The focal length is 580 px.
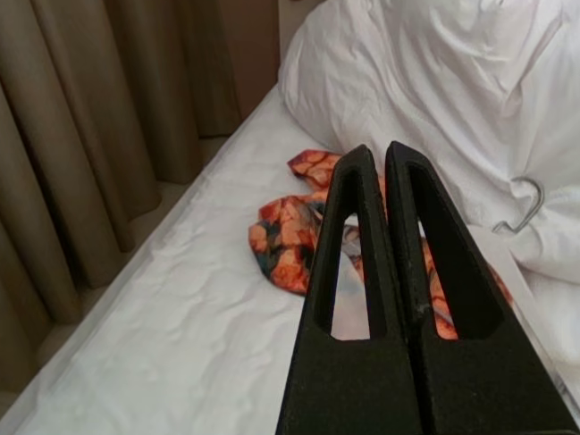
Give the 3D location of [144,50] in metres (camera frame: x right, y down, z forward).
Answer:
(-0.438, -0.506, 1.750)

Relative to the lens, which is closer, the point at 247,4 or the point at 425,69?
the point at 425,69

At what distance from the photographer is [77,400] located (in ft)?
2.455

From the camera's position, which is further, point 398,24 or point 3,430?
point 398,24

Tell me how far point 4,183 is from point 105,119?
0.376 m

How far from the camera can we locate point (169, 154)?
1.960m

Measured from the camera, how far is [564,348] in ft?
2.422

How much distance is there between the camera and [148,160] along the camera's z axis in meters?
1.890

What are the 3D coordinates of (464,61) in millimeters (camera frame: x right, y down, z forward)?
(248, -223, 801)

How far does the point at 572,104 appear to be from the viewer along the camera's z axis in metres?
0.745

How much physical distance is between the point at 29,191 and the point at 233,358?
0.894 m

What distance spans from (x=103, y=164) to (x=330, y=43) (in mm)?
859

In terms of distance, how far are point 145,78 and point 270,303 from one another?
1181 mm

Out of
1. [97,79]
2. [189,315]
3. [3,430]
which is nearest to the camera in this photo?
[3,430]

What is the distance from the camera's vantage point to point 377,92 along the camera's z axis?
967mm

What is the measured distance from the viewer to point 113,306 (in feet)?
2.829

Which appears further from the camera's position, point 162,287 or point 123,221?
point 123,221

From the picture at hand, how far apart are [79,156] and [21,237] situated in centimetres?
24.8

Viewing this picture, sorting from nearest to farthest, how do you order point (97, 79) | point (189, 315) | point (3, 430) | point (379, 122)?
point (3, 430)
point (189, 315)
point (379, 122)
point (97, 79)

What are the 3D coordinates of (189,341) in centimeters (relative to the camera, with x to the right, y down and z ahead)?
(-13.5, 16.7, 80.3)

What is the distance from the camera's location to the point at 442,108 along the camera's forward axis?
0.856 meters

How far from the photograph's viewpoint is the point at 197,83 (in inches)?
79.57

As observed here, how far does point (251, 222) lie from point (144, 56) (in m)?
1.004
